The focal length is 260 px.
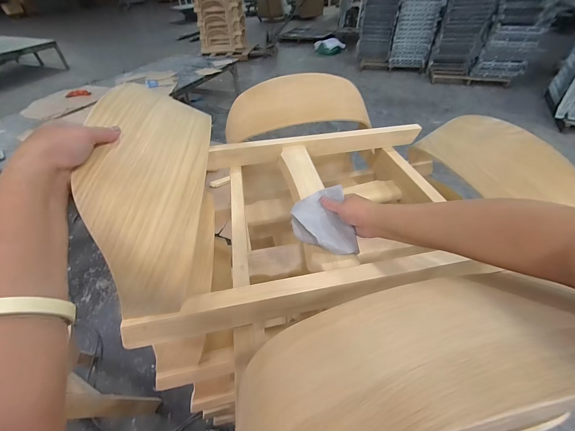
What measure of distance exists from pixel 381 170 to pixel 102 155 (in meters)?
0.741

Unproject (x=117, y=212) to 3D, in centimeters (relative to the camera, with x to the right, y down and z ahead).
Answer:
(-20.0, -0.4, 30.7)

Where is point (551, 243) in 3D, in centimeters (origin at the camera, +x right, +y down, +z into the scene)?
(22.8, 2.4, 22.5)

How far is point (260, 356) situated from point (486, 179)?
2.036 ft

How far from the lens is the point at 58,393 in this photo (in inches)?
8.19

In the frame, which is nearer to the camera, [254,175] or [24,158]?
[24,158]

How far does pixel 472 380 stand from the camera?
17.9cm

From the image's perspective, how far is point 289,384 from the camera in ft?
0.754

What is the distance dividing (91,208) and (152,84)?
2631mm

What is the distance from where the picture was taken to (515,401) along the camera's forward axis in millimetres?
159

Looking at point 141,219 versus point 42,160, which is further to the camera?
point 141,219

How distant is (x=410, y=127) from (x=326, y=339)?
2.447 ft

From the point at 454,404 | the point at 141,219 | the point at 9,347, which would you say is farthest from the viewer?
the point at 141,219

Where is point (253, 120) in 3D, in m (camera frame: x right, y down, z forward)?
(-0.103, -0.286, 0.788)

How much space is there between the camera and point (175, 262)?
1.088 feet

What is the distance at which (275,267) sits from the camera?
52.0cm

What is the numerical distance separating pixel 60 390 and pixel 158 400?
132.9cm

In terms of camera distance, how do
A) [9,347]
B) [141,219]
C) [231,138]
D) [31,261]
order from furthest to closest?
[231,138]
[141,219]
[31,261]
[9,347]

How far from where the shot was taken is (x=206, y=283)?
53.0 cm

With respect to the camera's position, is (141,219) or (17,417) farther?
(141,219)

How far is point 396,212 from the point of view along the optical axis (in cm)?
37.5

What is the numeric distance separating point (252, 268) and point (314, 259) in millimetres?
141

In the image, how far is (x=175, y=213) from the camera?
1.114 feet
